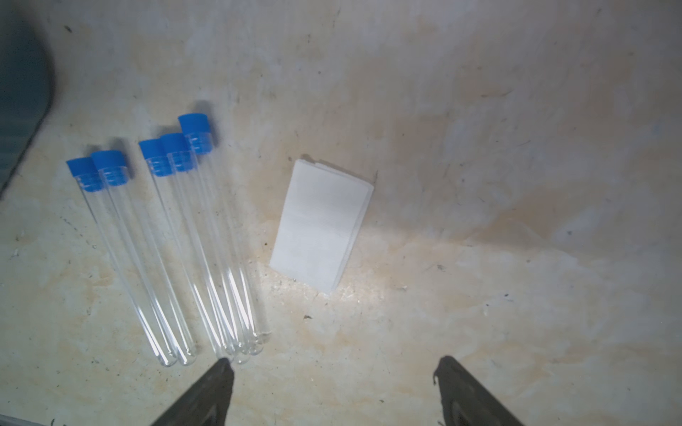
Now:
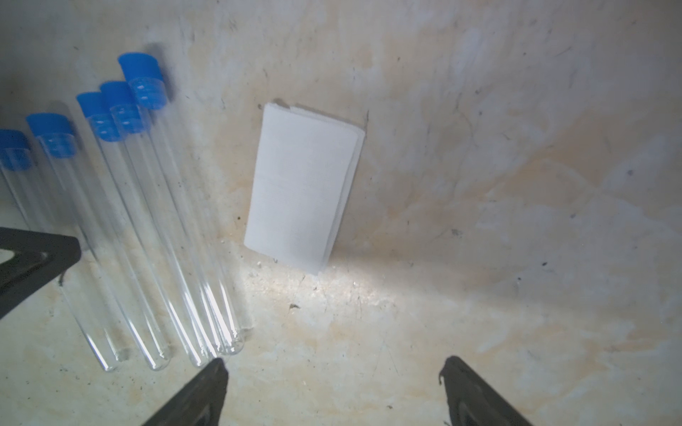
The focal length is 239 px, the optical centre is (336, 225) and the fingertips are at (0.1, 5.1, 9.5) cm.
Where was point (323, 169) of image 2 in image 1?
[339, 211]
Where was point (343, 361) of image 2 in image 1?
[346, 363]
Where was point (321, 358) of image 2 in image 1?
[327, 360]
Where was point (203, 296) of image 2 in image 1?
[230, 305]
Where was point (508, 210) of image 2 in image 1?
[481, 253]
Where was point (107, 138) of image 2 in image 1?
[160, 174]
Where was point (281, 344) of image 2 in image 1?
[294, 347]
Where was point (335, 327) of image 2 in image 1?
[341, 335]
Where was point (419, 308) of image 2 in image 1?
[409, 323]
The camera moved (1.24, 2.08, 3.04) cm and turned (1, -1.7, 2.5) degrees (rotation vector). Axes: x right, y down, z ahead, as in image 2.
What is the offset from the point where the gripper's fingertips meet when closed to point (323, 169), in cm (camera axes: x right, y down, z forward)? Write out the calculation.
Match in image 1: (339, 211)
Lens distortion: small
Corrected for the turn = (339, 211) rotated by (-1, 1.7, -2.5) degrees = (346, 215)
Shift in y = 215 - 169 = 46 px
Pixels from centre = 215 - 225 = -10 px
Depth = (focal length * move down - pixels from centre * move ahead) / shift = (239 * 2.08 - (-10) * 3.04) / 46 = (497.12 - (-30.4)) / 46 = 527.52 / 46 = 11.5 cm
Right of the camera ≈ -0.6 cm
Down from the camera ≈ -2.5 cm
From the fingertips = (right, down, depth) - fingertips = (-0.6, -2.5, 11.5) - (0.1, 5.1, 9.5) = (-0.7, -7.6, 2.0) cm
Between the fingers? no
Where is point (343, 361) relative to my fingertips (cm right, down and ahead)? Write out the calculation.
Match in image 1: (346, 363)
Lens distortion: small
Corrected for the turn = (346, 363) rotated by (-1, 1.7, -2.5) degrees = (359, 368)
Shift in x = 359 - 343 = 16 px
Pixels from centre = 359 - 336 = 23 px
Depth = (focal length * move right - pixels from centre * move ahead) / shift = (239 * 1.24 - 23 * 3.04) / 16 = (296.36 - 69.92) / 16 = 226.44 / 16 = 14.2 cm
Right of the camera ≈ 0.4 cm
Down from the camera ≈ 7.6 cm
From the fingertips = (right, down, depth) - fingertips = (0.4, 7.6, 14.2) - (0.1, 5.1, 9.5) = (0.3, 2.5, 4.7) cm
Between the fingers? no
